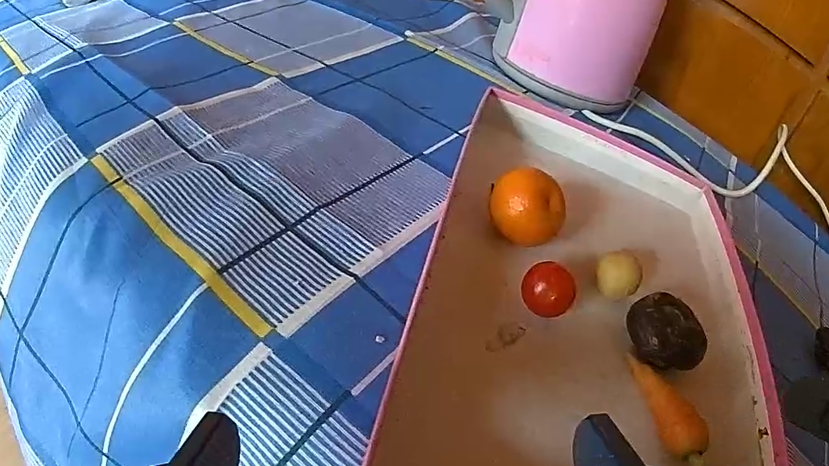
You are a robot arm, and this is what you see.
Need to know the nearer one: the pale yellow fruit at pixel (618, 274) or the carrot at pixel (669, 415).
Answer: carrot
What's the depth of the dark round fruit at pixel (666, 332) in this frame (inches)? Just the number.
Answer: 8.0
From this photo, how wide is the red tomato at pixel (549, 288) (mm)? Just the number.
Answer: 26
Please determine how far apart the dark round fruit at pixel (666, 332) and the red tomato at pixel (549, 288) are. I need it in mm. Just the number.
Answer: 64
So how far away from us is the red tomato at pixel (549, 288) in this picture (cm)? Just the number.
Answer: 20.7
